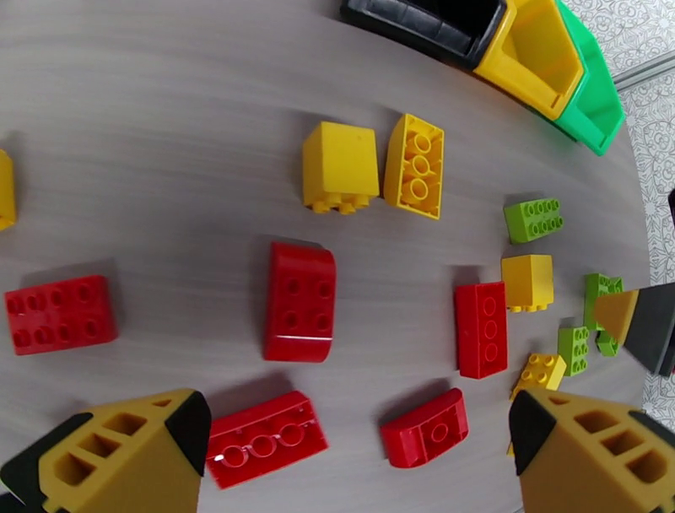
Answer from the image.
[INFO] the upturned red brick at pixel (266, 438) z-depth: 15cm
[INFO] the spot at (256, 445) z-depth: 15cm
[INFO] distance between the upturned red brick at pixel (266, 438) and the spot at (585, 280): 37cm
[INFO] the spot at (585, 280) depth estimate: 34cm
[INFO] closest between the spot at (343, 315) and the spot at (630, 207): the spot at (343, 315)
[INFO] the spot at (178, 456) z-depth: 7cm
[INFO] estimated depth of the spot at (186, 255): 17cm
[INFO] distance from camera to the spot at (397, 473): 20cm
